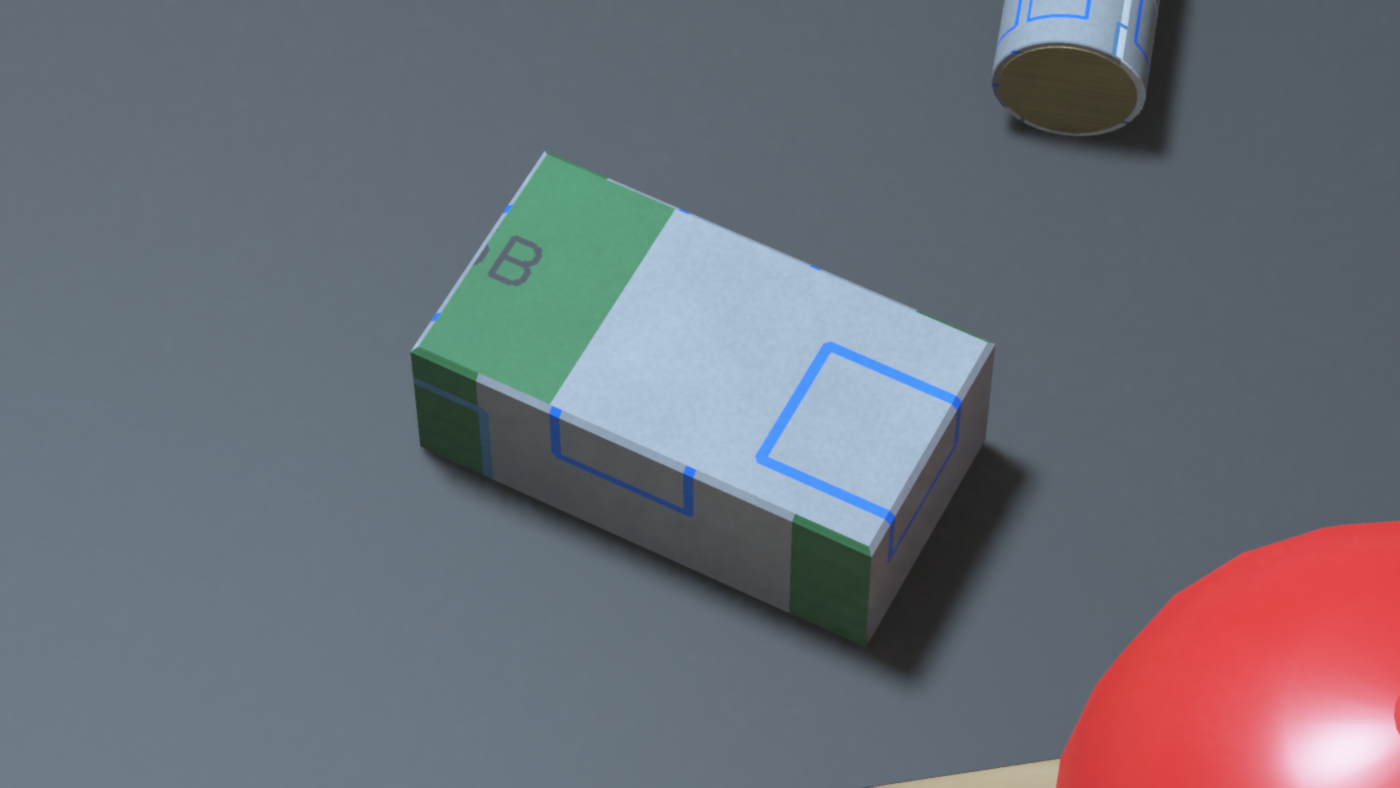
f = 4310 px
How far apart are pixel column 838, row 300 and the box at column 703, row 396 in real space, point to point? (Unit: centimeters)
2.2
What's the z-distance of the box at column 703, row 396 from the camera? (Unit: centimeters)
54.1
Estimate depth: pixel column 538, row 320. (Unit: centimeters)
54.7
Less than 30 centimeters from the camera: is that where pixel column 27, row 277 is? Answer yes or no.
No.
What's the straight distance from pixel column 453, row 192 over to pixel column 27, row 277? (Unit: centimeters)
5.9
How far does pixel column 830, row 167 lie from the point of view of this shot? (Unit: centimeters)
58.9
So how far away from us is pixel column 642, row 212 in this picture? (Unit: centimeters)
55.6
